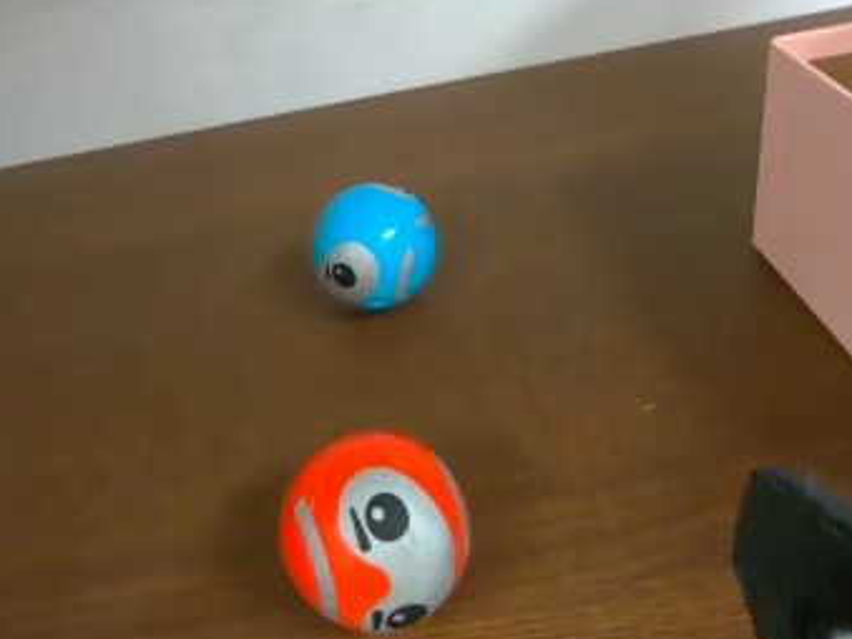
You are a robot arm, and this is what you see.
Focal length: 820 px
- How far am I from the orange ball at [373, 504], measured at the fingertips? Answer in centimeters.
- About 13.9 centimeters
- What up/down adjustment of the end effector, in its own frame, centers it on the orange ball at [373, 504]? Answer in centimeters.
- Down: 9.8 centimeters
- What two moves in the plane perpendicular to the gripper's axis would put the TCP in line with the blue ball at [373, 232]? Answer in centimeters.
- Right: 0.7 centimeters, then down: 9.2 centimeters
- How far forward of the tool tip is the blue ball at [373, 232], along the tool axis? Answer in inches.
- About 10.1 inches
